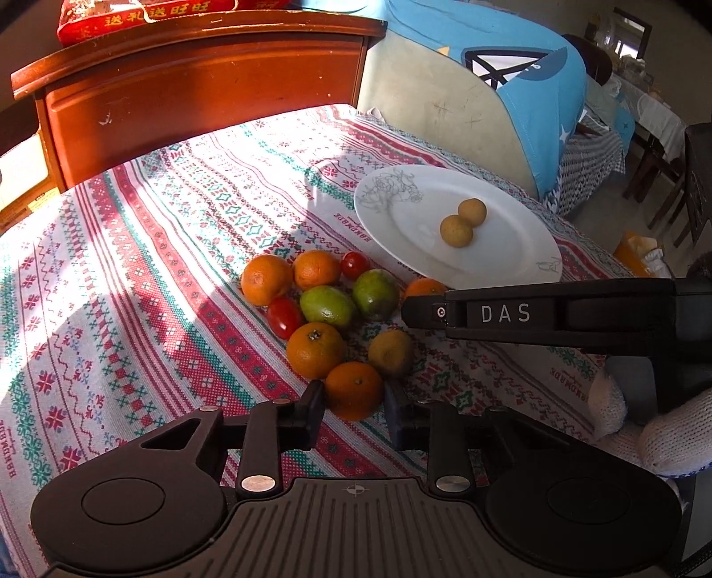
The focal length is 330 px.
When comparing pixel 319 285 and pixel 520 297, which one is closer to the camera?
pixel 520 297

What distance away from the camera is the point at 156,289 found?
194 millimetres

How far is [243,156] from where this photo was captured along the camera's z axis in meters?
0.317

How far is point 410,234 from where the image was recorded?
0.876 feet

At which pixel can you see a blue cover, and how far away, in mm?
(511, 89), 303 mm

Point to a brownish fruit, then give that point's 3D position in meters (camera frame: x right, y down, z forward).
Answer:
(390, 352), at (0.018, 0.024, 0.172)

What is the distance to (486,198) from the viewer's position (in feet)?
1.080

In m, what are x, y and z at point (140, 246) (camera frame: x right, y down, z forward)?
(-0.166, -0.047, 0.213)

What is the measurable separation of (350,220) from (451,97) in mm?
264

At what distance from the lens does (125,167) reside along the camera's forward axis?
0.855 ft

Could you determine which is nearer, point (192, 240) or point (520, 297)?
point (520, 297)

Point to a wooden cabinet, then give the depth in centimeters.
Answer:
[200,84], 27.9 centimeters

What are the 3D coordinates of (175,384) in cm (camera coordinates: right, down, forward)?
(-9.9, 4.2, 15.9)

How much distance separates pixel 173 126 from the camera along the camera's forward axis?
0.959 ft

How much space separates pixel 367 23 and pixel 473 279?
39.9cm

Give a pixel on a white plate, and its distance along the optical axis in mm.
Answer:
(400, 248), 242 mm

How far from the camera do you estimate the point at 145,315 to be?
18.1 centimetres

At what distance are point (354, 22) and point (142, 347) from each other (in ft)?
1.501

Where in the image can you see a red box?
(147, 17)

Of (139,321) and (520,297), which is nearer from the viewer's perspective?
(520,297)

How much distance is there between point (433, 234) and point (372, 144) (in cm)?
18.2

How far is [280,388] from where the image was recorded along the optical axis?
16.9cm
